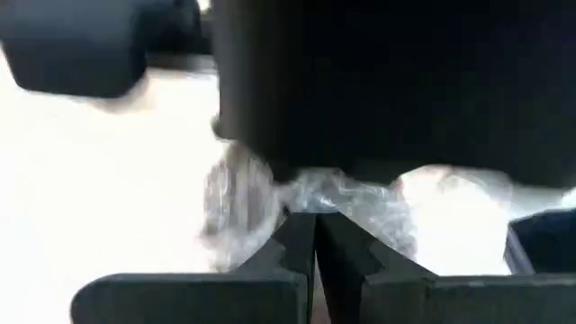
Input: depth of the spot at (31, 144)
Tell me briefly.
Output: I'd say 220 millimetres.
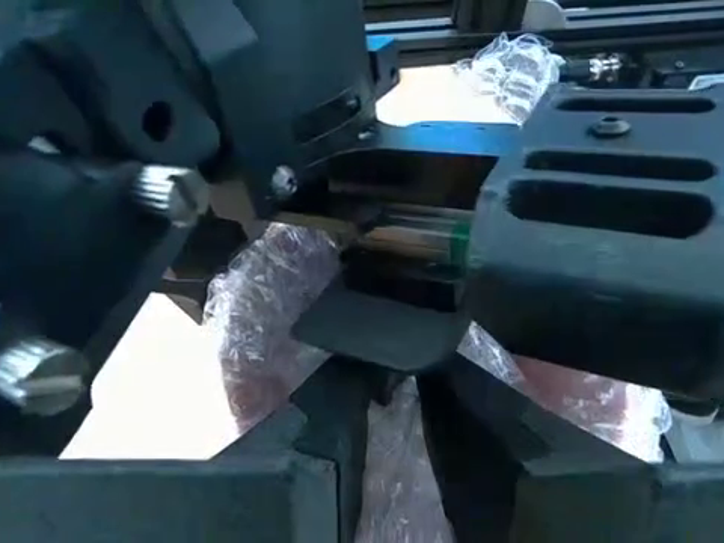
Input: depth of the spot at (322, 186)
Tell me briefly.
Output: I'd say 103 millimetres.
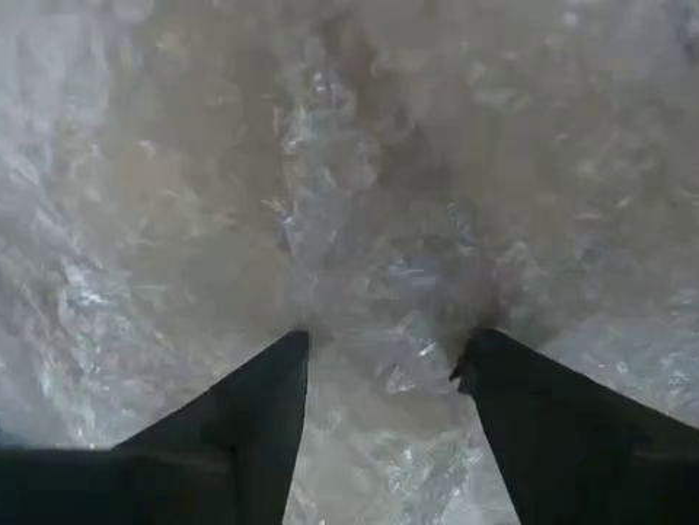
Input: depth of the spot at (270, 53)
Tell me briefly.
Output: I'd say 80 millimetres.
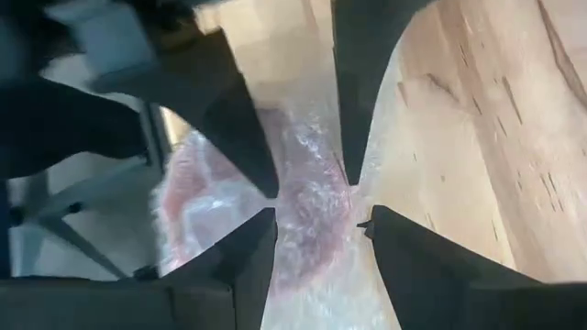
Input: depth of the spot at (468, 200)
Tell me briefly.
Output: I'd say 213 millimetres.
